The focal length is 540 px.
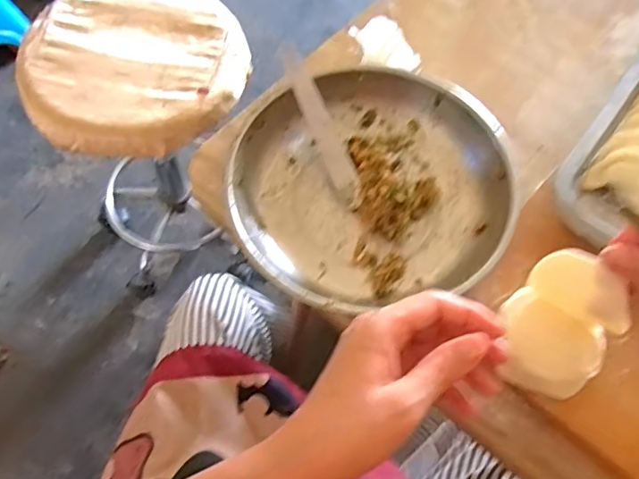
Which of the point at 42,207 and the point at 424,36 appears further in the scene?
the point at 42,207

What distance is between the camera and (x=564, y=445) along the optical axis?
37.8 cm

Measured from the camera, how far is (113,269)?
3.921 ft

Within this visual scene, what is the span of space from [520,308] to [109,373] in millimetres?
957

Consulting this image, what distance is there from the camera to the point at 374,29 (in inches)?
18.93

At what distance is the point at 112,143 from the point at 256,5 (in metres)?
0.918

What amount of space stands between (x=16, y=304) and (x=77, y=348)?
169 mm

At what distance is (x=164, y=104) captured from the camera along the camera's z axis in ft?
2.366

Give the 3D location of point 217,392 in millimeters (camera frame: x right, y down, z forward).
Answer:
(-108, 163, 572)

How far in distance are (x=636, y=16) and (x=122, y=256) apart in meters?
1.038

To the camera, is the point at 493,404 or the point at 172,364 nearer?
the point at 493,404

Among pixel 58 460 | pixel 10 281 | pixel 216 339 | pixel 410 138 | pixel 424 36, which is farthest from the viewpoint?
pixel 10 281

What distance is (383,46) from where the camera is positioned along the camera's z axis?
49.1 cm

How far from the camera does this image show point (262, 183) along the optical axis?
1.492 ft

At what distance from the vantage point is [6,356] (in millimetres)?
1097

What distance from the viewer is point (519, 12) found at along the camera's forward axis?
564 mm

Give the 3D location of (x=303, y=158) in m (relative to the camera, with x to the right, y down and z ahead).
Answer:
(-0.014, -0.071, 0.470)

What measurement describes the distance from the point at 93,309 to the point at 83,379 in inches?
5.71

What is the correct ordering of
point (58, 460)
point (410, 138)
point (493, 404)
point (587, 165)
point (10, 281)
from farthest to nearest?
point (10, 281) > point (58, 460) > point (410, 138) > point (587, 165) > point (493, 404)

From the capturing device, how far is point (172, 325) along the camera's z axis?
626mm

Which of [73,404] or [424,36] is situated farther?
[73,404]

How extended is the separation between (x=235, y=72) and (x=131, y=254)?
1.860 feet

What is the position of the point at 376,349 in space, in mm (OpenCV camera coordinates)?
(31, 60, 293)
